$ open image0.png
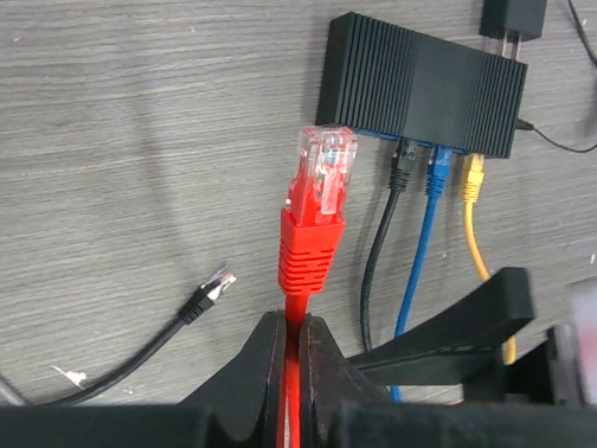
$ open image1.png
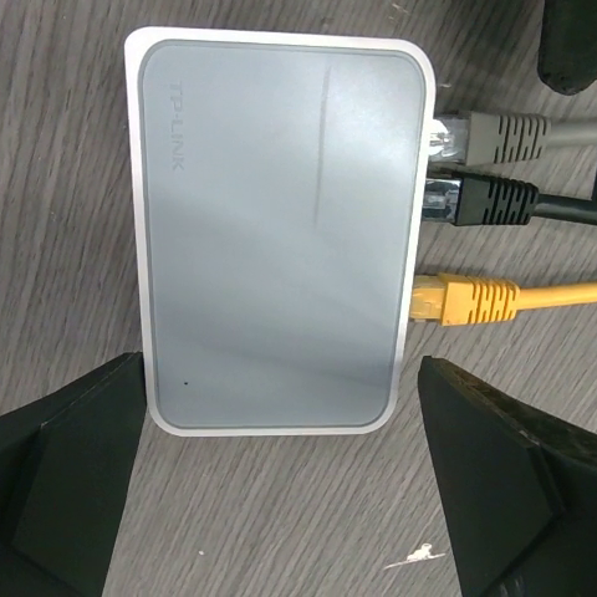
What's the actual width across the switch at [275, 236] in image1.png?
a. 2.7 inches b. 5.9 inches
a
